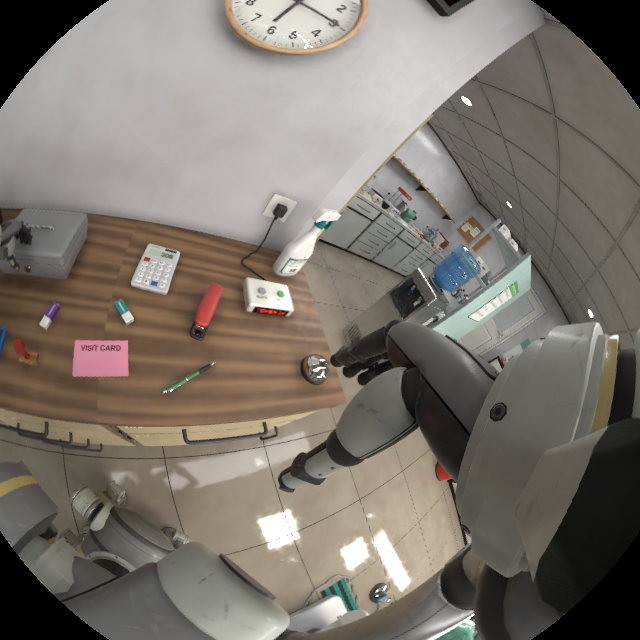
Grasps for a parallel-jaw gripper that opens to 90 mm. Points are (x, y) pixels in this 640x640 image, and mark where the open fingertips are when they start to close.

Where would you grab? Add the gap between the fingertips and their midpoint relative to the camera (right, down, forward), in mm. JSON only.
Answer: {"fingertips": [[22, 367], [24, 338]], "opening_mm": 58, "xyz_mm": [-538, 60, 155]}

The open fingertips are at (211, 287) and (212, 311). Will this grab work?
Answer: No

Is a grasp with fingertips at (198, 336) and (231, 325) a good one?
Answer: No

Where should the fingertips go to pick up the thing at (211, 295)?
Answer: [[196, 303], [218, 312]]

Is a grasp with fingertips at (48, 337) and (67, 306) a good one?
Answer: No

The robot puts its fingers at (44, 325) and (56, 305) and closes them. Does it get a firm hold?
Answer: No

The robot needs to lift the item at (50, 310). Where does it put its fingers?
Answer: [[39, 331], [60, 301]]

